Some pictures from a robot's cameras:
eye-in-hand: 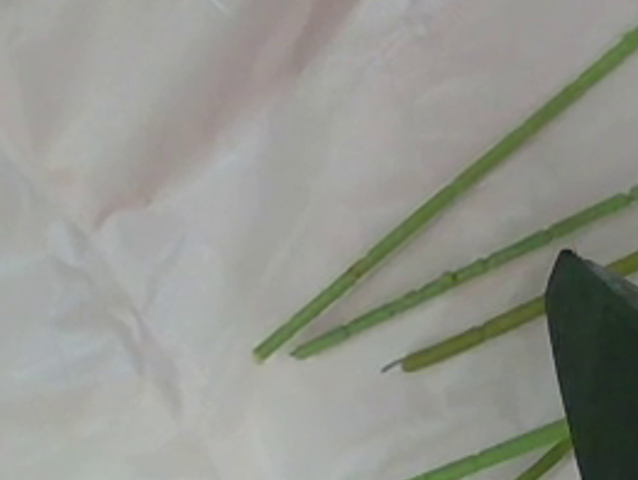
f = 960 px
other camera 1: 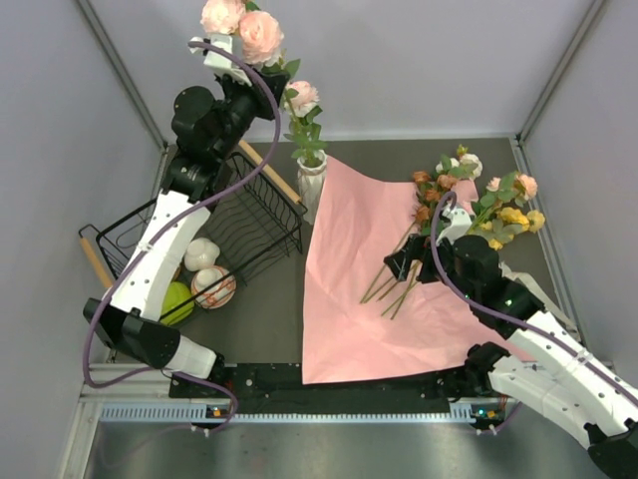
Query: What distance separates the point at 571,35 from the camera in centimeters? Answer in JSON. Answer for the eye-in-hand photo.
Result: {"result_cm": 31.8}
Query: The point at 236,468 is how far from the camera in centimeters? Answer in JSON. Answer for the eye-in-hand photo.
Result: {"result_cm": 34.9}
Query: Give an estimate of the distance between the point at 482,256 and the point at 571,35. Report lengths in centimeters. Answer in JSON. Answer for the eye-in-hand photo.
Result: {"result_cm": 7.9}
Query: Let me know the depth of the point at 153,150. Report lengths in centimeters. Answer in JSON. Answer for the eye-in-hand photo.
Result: {"result_cm": 34.8}
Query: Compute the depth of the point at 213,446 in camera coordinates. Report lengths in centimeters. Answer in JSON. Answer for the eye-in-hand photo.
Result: {"result_cm": 35.4}
